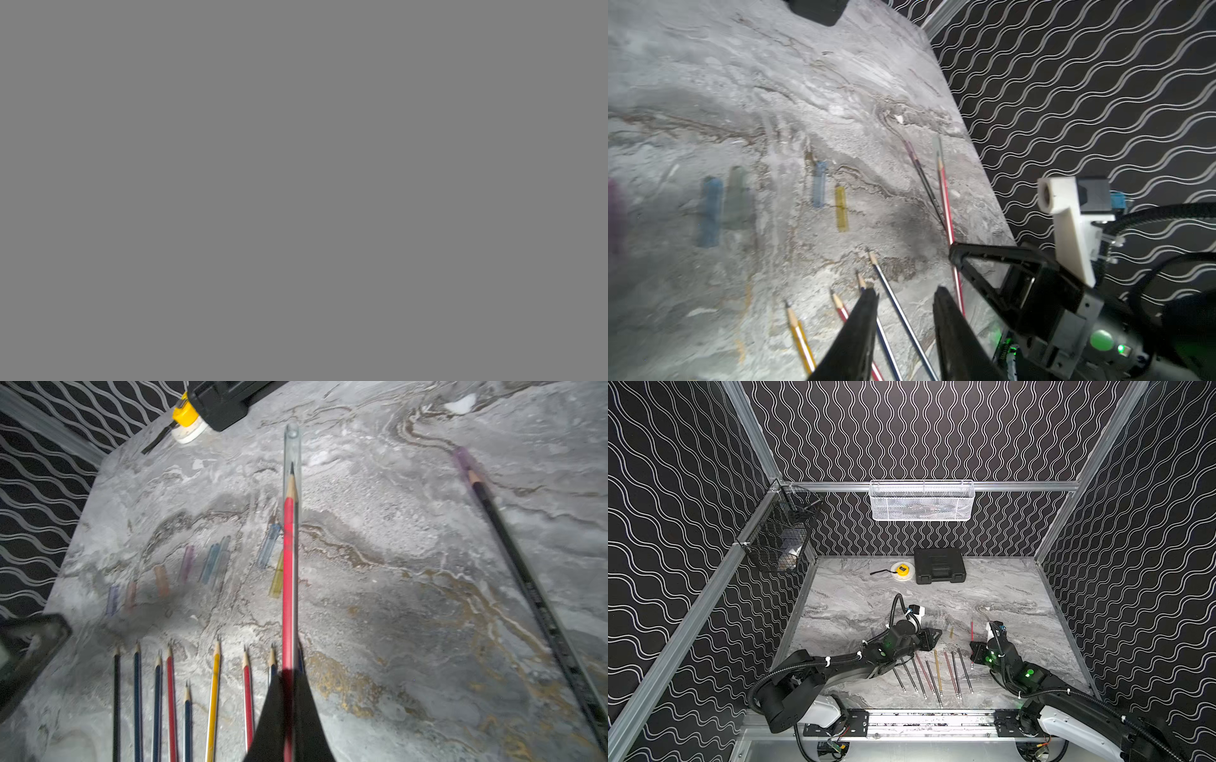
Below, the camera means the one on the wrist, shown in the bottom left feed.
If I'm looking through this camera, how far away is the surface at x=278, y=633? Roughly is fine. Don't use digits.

twenty centimetres

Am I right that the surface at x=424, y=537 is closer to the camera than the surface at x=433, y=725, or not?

no

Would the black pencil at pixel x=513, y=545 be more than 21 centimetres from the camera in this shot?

no

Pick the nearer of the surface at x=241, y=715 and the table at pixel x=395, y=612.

the table at pixel x=395, y=612

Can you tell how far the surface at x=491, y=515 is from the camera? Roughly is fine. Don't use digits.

fifteen centimetres

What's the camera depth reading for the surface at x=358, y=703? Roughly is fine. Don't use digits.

fifteen centimetres

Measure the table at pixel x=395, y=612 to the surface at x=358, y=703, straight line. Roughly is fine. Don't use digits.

seven centimetres

